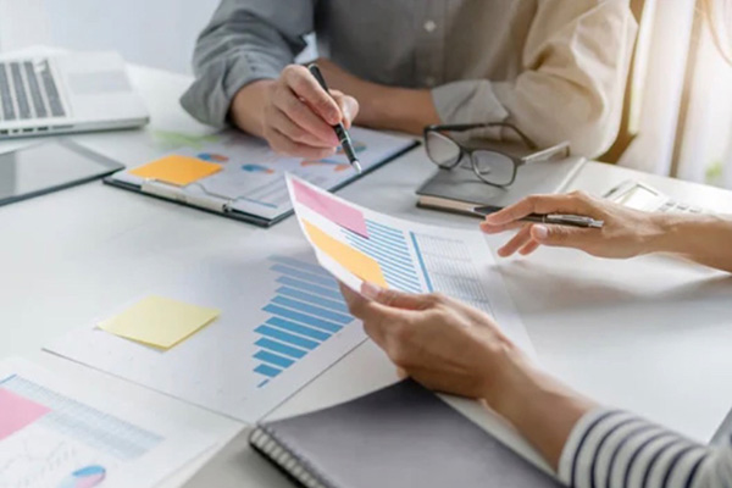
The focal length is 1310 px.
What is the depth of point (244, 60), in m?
1.465
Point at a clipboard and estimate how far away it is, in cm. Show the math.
Position in the image: (231, 204)
Endpoints: (104, 182), (419, 143)
Size in the image = √((419 − 104)² + (182 − 143)²) = 317 px
Real size ≈ 30.9 cm
Distance from the camera = focal length × real size ÷ size in the image = 1310 × 30.9 ÷ 317 = 127.7 cm
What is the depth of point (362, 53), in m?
1.569
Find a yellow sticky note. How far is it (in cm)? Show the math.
Position in the image: (159, 321)
Endpoints: (99, 327), (217, 315)
Size in the image = √((217 − 99)² + (327 − 315)²) = 119 px
Real size ≈ 9.6 cm
Distance from the camera = focal length × real size ÷ size in the image = 1310 × 9.6 ÷ 119 = 105.7 cm
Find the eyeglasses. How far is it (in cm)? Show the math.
Position in the image: (484, 157)
Endpoints: (426, 147), (567, 156)
Size in the image = √((567 − 426)² + (156 − 147)²) = 141 px
Real size ≈ 14.3 cm
Distance from the camera = focal length × real size ÷ size in the image = 1310 × 14.3 ÷ 141 = 132.9 cm
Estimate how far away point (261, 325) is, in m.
1.048
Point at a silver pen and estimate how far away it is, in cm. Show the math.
Position in the image: (549, 217)
Endpoints: (473, 209), (604, 223)
Size in the image = √((604 − 473)² + (223 − 209)²) = 132 px
Real size ≈ 11.5 cm
Distance from the camera = focal length × real size ÷ size in the image = 1310 × 11.5 ÷ 132 = 114.1 cm
